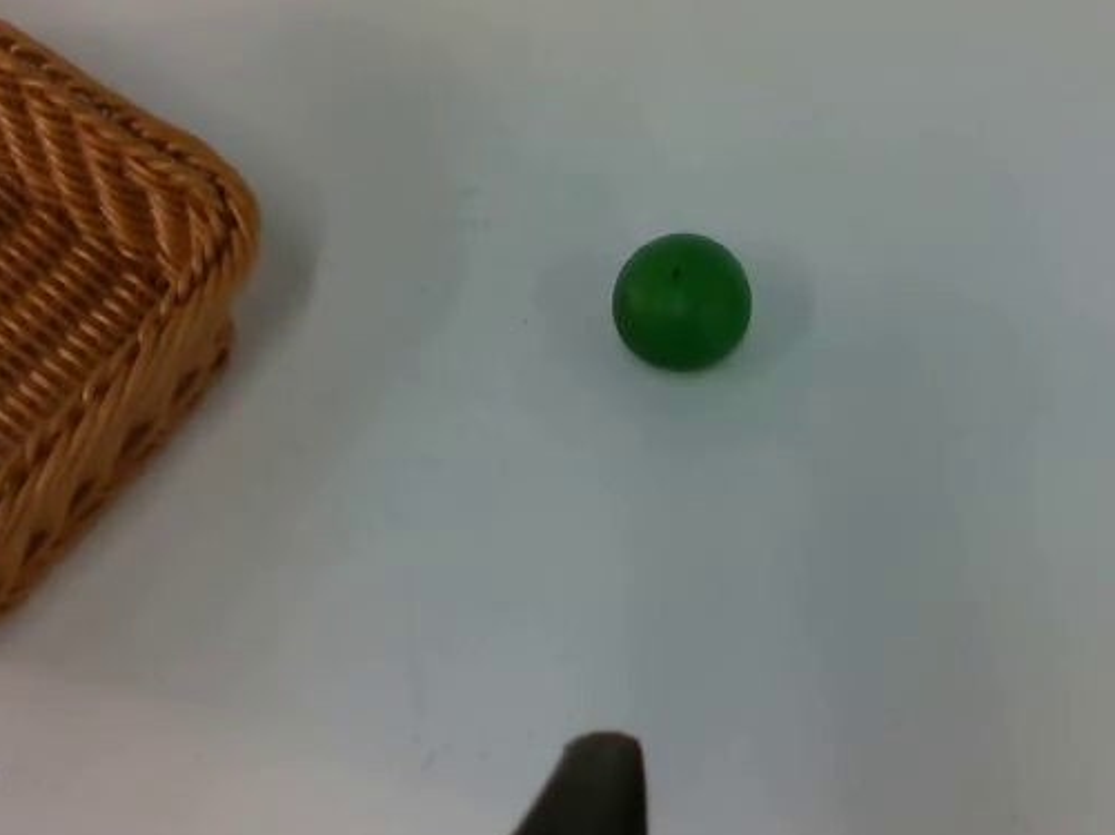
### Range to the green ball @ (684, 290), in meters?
0.42 m or so.

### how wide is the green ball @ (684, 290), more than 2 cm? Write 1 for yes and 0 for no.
1

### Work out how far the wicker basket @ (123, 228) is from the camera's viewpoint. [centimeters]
Maybe 45 cm.

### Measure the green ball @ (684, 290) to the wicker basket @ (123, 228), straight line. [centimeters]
Roughly 19 cm in a straight line.

